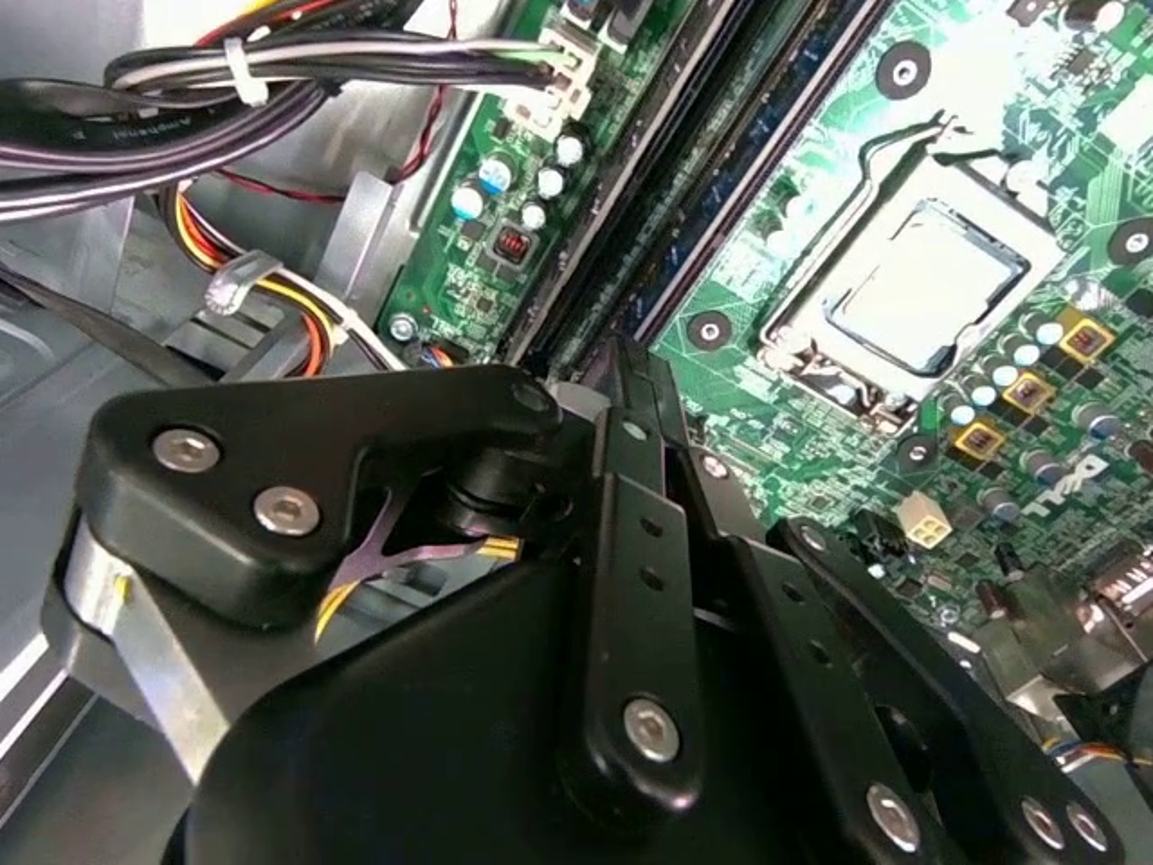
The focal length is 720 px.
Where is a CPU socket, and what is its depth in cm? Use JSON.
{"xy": [923, 265], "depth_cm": 17.7}
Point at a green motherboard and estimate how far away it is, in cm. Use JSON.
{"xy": [910, 343], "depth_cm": 18.8}
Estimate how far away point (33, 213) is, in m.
0.120
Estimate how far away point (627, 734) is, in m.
0.061
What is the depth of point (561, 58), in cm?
13.9
